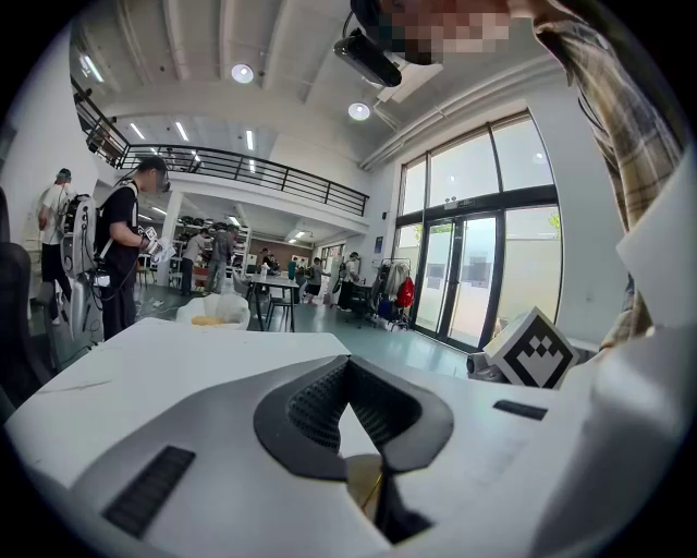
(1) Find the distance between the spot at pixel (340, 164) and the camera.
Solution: 14.4 feet
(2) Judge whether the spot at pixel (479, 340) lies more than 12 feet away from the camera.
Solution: no
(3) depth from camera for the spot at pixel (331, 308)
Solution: 14.4 feet
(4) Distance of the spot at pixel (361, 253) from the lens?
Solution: 16.2 feet
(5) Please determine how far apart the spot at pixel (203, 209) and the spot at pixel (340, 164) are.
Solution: 15.0 feet
